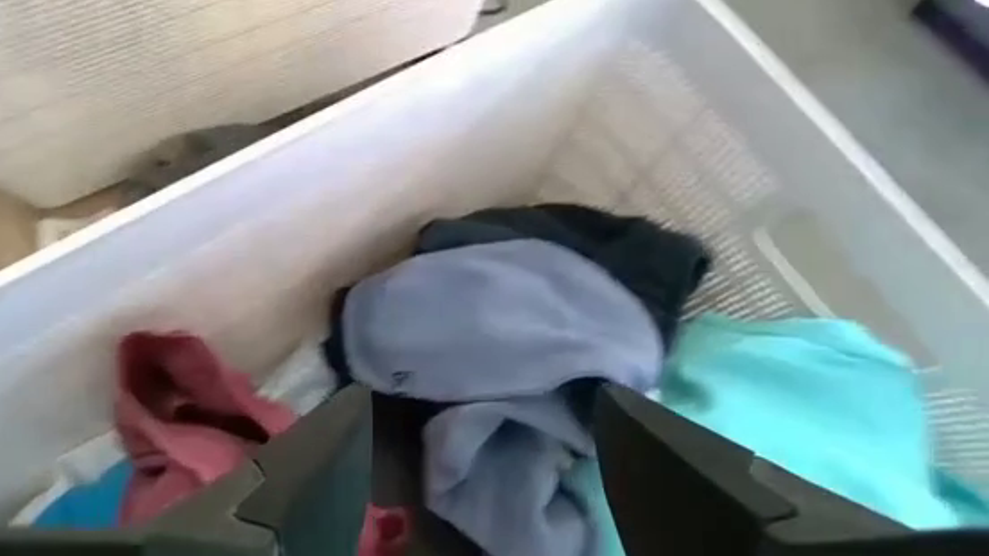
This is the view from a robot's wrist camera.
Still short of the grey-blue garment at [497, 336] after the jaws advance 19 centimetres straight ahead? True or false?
false
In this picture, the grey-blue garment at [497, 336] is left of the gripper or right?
right
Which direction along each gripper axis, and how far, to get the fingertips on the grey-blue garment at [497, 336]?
1.6 centimetres to the right, then 2.6 centimetres down, then 9.8 centimetres forward
